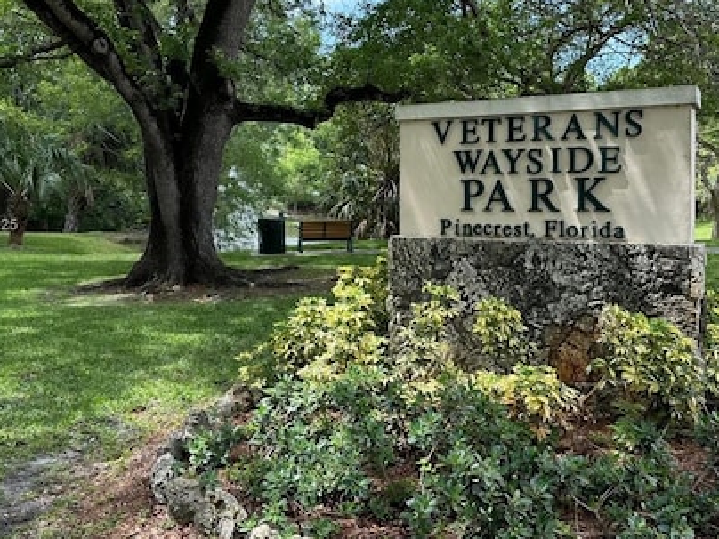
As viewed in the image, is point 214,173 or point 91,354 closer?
point 91,354

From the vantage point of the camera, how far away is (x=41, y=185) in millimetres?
22204

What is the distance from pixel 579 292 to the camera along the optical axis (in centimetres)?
424

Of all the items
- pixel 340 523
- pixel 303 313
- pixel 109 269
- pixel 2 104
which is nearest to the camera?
pixel 340 523

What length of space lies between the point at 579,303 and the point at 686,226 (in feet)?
2.30

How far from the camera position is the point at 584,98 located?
4.17 meters

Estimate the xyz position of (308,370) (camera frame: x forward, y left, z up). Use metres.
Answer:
(4.01, 0.27, -0.53)

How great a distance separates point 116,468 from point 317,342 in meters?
1.26

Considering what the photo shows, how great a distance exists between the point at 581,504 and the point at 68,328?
19.3 feet

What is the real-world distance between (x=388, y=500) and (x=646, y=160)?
2324 millimetres

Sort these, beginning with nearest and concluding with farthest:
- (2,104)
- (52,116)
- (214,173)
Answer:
(214,173) → (2,104) → (52,116)

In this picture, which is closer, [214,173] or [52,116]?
[214,173]

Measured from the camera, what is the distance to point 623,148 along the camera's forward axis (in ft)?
13.7

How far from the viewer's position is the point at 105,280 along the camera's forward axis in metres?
11.4

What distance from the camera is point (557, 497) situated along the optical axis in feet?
10.3

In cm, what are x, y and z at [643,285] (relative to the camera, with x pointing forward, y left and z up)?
(408, -154, -8)

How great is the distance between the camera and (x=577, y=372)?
4197mm

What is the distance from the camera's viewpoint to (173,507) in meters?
3.24

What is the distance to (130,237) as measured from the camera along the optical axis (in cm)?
2511

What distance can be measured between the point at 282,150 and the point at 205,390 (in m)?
25.2

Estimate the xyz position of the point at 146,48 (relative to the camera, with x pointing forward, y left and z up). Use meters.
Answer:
(9.75, 2.82, 2.92)

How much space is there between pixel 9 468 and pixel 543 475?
2.71 meters

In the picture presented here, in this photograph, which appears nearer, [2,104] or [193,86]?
[193,86]
